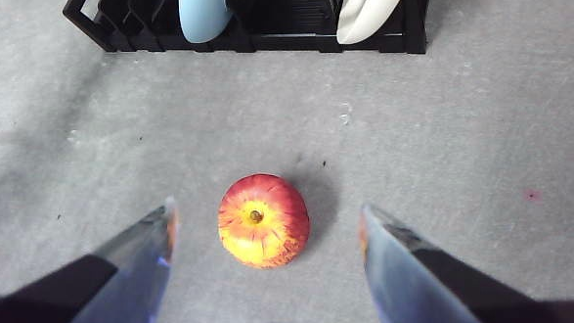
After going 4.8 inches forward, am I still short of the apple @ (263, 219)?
yes
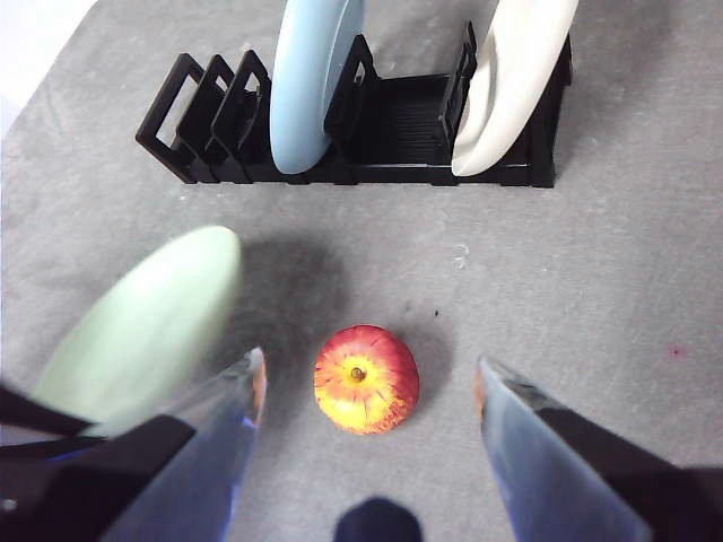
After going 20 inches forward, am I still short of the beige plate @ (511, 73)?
no
